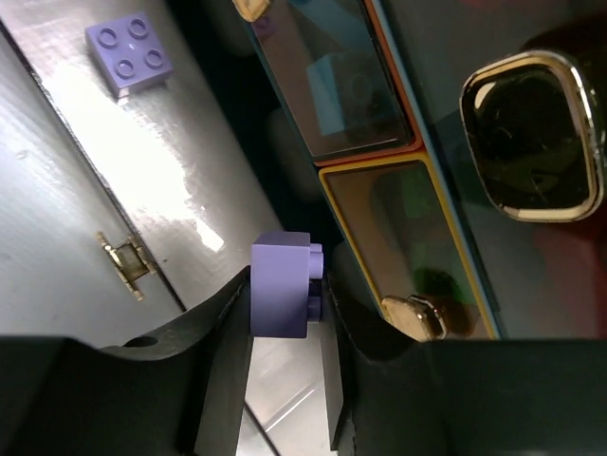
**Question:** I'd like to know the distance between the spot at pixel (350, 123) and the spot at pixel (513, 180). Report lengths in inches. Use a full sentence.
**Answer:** The spot at pixel (513, 180) lies at a distance from the spot at pixel (350, 123) of about 2.9 in.

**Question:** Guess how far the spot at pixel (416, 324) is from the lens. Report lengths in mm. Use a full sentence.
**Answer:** The estimated depth of the spot at pixel (416, 324) from the camera is 170 mm.

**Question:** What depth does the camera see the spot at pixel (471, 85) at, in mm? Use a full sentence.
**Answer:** In camera coordinates, the spot at pixel (471, 85) has a depth of 93 mm.

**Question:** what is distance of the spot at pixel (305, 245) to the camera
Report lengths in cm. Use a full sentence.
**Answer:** From the lens, the spot at pixel (305, 245) is about 12.5 cm away.

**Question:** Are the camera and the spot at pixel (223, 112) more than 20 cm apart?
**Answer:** yes

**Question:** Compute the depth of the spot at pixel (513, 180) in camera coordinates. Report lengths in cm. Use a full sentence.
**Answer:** The spot at pixel (513, 180) appears at a camera distance of 9.7 cm.

